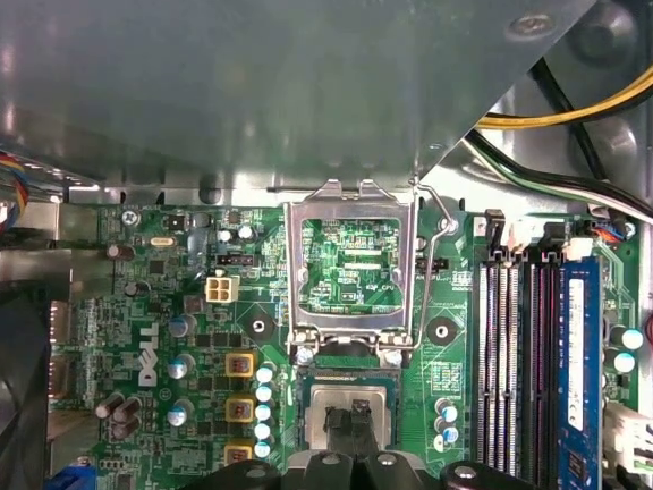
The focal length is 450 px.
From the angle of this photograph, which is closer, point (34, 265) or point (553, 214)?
point (34, 265)

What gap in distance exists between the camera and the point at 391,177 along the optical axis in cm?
15.9

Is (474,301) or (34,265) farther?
(474,301)

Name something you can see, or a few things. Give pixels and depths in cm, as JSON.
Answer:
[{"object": "green motherboard", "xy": [167, 314], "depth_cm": 18.7}, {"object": "cpu", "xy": [327, 399], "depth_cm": 17.7}]

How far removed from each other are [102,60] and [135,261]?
130 mm

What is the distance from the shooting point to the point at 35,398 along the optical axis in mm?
135

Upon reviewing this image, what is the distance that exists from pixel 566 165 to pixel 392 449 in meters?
0.14

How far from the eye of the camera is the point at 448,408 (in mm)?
181

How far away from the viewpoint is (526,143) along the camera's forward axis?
7.67 inches

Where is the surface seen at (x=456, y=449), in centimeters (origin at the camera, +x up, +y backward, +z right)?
(-8.4, -18.1, 5.3)

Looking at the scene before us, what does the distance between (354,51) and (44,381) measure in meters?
0.13

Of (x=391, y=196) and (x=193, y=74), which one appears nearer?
(x=193, y=74)

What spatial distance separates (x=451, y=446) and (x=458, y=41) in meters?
0.17

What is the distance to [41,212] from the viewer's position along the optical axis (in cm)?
16.1

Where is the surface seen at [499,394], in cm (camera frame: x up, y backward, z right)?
(-6.0, -17.9, 7.0)

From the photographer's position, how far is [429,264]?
7.20 inches

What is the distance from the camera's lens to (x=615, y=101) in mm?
141

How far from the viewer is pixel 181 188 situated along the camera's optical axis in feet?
0.64
